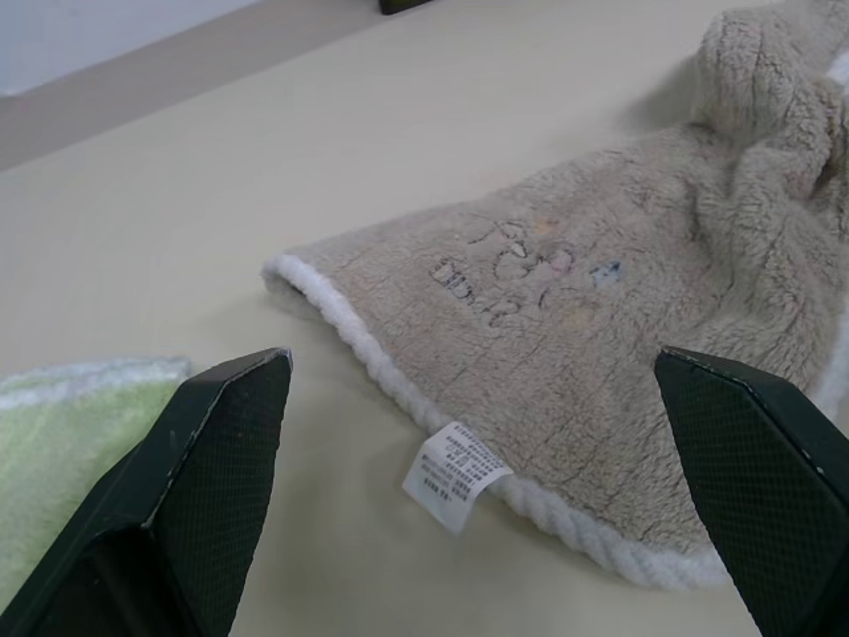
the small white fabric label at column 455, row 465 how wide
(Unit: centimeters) 2.5
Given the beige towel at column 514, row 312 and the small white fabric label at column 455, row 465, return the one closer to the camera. small white fabric label
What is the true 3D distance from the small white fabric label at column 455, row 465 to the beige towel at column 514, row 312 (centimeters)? 5.8
